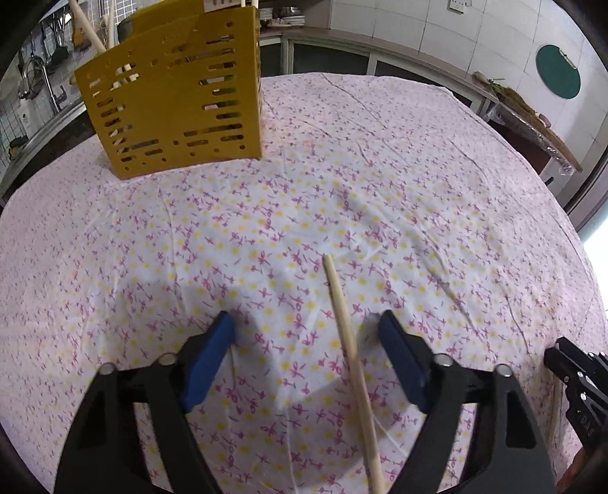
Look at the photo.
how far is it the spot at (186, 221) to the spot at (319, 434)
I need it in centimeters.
I'd say 15.4 cm.
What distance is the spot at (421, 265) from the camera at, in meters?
Somewhere near 0.141 m.
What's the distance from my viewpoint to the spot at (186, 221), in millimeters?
The camera is 149 mm from the spot at (186, 221).
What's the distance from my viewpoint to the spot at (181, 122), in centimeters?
Roughly 14.7 cm from the viewpoint.
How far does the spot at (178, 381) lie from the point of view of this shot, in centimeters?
Approximately 6.4 cm.
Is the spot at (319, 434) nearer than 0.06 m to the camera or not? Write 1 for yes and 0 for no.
0
